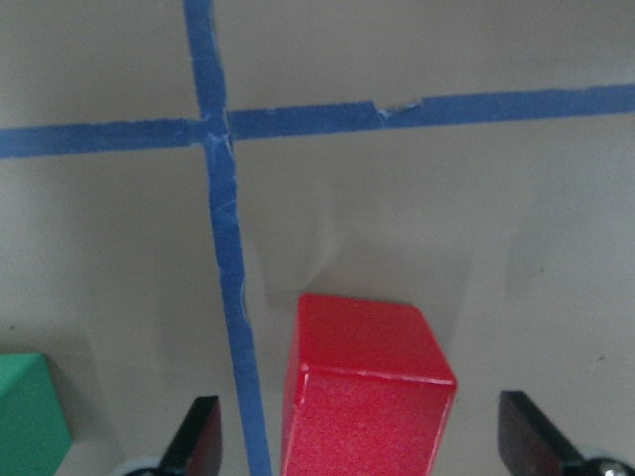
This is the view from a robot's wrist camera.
gripper centering move for the red block at <371, 389> = 3 mm right, 15 mm up
distance from camera to the red block at <371, 389> = 139 mm
